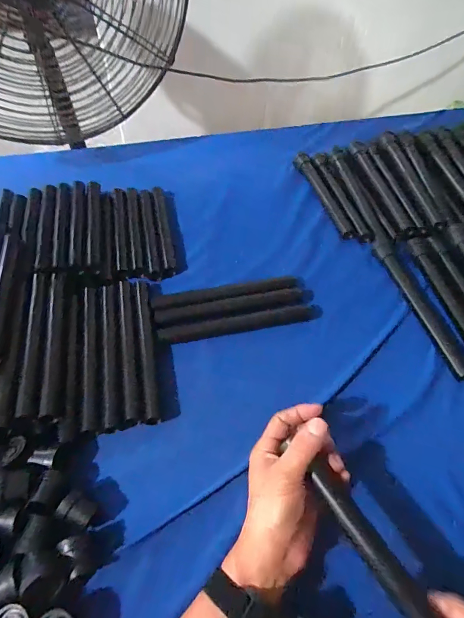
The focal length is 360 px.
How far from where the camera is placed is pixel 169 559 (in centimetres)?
36.3

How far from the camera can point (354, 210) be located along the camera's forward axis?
2.203 feet

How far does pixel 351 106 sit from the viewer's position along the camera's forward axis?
1.160 metres

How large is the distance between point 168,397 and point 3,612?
24.1 cm

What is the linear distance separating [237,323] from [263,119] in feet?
2.838

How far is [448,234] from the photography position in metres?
0.604

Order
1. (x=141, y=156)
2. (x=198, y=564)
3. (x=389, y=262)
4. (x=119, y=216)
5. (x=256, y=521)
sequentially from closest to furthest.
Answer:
(x=256, y=521) → (x=198, y=564) → (x=389, y=262) → (x=119, y=216) → (x=141, y=156)

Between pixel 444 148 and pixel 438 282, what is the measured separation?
0.966ft

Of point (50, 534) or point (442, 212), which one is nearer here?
point (50, 534)

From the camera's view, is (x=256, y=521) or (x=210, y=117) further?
(x=210, y=117)

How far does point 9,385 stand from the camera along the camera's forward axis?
43.6cm

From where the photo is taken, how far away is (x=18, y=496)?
14.30 inches

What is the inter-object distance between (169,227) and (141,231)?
0.051m

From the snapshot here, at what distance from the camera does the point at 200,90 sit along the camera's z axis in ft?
3.373

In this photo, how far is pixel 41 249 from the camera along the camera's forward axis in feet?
1.894

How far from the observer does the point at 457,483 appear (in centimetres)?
41.3

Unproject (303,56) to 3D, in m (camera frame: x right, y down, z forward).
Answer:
(0.210, -0.748, 1.062)

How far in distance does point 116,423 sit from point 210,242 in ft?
1.131

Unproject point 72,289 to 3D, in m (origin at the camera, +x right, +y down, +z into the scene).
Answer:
(-0.245, -0.031, 0.550)

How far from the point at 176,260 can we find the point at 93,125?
49.2 cm

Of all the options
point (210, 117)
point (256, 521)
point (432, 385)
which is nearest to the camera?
point (256, 521)

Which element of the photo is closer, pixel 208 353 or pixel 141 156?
pixel 208 353

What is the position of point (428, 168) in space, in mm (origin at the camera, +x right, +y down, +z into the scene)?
(366, -263, 672)
